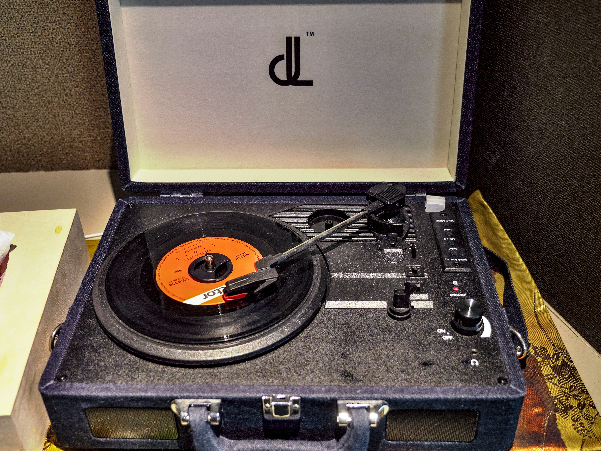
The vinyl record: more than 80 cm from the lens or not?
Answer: no
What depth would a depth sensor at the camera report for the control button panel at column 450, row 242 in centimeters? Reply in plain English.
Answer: Seen from the camera, the control button panel at column 450, row 242 lies at a depth of 69.8 cm.
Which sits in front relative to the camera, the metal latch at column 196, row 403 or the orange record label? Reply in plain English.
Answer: Of the metal latch at column 196, row 403 and the orange record label, the one in front from the camera's view is the metal latch.
